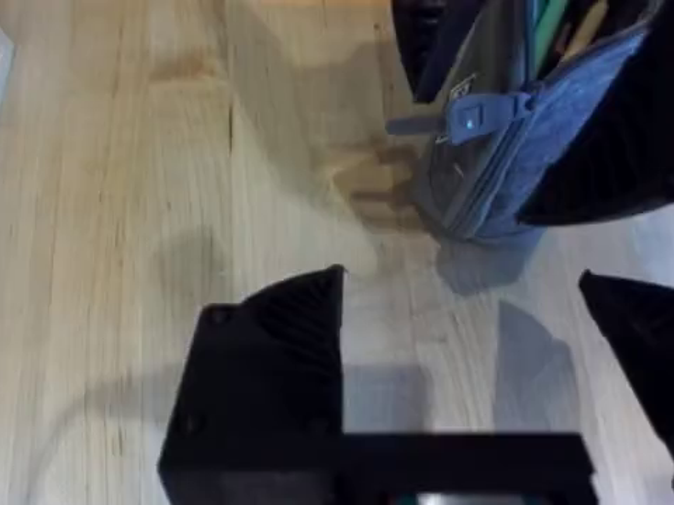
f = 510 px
<question>What's the range from the camera to the surface at (368, 94)?</question>
<answer>Roughly 313mm from the viewpoint.</answer>
<question>So how far away from us is the surface at (565, 310) in this picture?</question>
<answer>279mm from the camera.</answer>
<question>Compare the depth of the surface at (501, 143) and the surface at (174, 55). Which is farther?</question>
<answer>The surface at (174, 55).</answer>
<question>What distance separates the surface at (235, 24) from the camera?</question>
<answer>It's roughly 322mm from the lens.</answer>
<question>The surface at (367, 108) — depth?</question>
<answer>310mm from the camera.</answer>
<question>Compute the depth of the surface at (587, 342) in camera coordinates.</question>
<answer>Roughly 274mm from the viewpoint.</answer>
